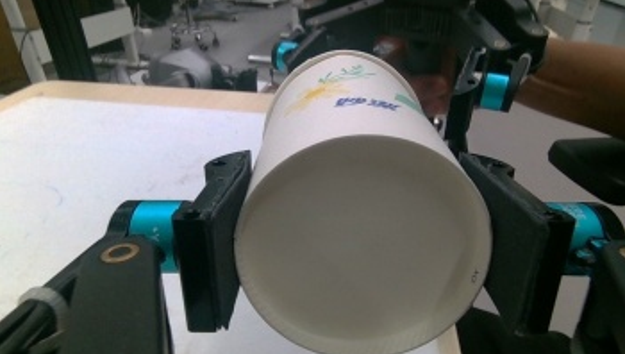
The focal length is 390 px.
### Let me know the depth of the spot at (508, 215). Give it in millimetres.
74

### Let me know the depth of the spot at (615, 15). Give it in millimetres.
4243

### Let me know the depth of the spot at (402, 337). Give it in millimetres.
84

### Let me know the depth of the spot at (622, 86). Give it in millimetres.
273

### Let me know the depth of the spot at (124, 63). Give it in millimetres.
2355

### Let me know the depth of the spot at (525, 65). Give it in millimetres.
168

